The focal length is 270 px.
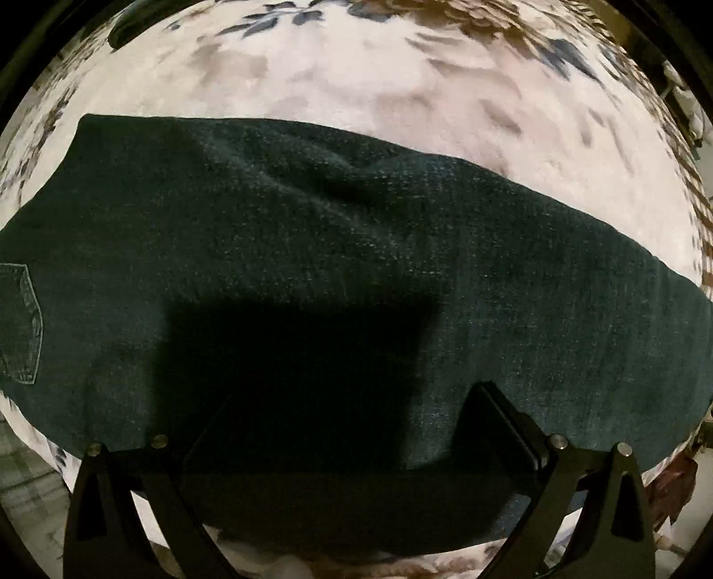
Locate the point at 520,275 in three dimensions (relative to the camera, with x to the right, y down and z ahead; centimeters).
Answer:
(9.3, -1.4, 13.5)

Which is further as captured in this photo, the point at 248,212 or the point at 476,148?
the point at 476,148

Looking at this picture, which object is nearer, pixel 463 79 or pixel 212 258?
pixel 212 258

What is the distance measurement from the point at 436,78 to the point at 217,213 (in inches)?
9.27

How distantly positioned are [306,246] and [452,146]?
0.502 ft

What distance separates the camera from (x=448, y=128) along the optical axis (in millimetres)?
184

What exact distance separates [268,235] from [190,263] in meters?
0.04

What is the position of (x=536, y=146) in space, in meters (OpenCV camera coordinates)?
(0.172, -0.147, 0.186)

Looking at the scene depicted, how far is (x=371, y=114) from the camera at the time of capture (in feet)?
0.60

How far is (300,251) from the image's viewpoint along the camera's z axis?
122 millimetres

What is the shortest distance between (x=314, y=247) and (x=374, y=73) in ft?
0.65

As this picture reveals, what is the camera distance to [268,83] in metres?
0.18

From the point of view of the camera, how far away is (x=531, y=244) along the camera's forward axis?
0.450 ft

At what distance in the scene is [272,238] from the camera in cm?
12.1

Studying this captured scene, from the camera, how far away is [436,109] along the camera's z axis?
0.18 m

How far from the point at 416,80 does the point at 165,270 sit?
0.833 ft

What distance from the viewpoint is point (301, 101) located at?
181mm

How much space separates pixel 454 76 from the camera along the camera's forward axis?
0.617 feet

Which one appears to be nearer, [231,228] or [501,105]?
[231,228]

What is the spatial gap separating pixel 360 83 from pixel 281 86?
72 millimetres

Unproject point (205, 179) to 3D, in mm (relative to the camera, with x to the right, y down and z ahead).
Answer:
(-83, -65, 119)
